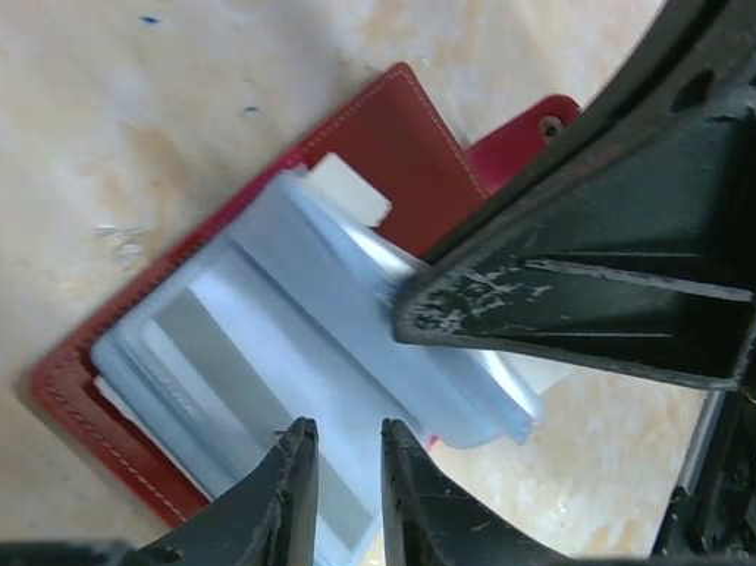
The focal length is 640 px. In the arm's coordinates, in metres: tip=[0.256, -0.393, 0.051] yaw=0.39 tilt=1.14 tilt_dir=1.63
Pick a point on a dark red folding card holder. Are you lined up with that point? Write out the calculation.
Dark red folding card holder: at (386, 135)
Where the gripper would land if lowered straight down: (268, 438)
Offset right in the picture ≈ 0.039 m
Offset up in the picture ≈ 0.103 m
Picture right, in the arm's axes = (cos(yaw), sin(yaw)) = (cos(0.39), sin(0.39)) = (0.925, 0.380)
Picture up, in the arm's axes = (-sin(yaw), cos(yaw)) = (-0.380, 0.925)
Move = offset right · picture right + offset up · picture up = 0.039 · (0.925, 0.380) + 0.103 · (-0.380, 0.925) = (-0.003, 0.110) m
Goal = tip + move = (0.256, -0.393) + (-0.003, 0.110) = (0.253, -0.283) m
Distance to move = √((-0.003)² + 0.110²) = 0.110 m
Lined up (within 0.02 m)? 0.110 ≥ 0.02, so no
